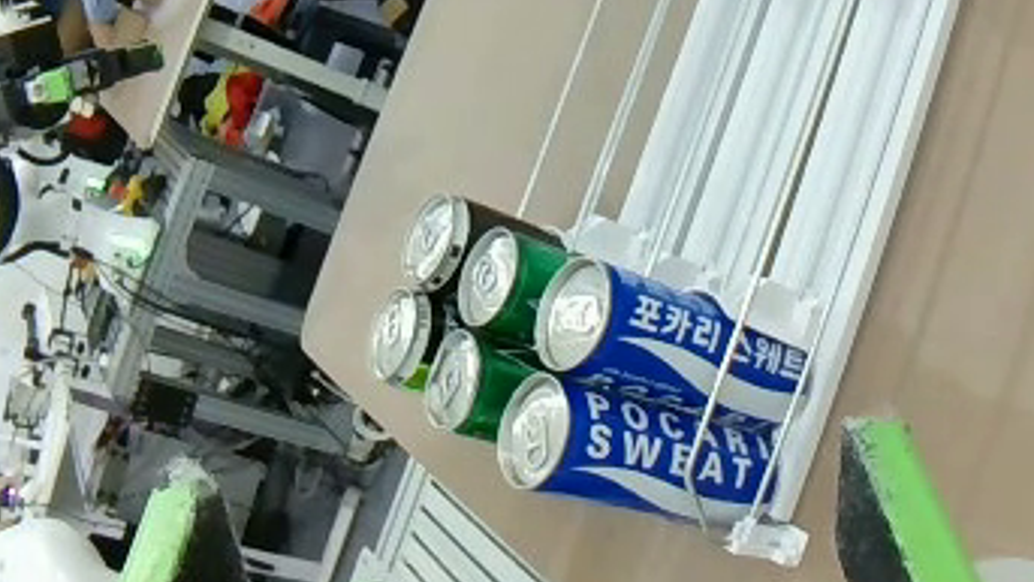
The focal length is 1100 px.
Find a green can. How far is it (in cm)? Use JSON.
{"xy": [474, 384], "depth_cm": 52.4}
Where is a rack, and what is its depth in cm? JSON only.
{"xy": [755, 167], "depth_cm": 61.9}
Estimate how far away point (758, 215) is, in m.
0.603
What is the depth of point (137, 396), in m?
2.692
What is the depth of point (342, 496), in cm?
289.8
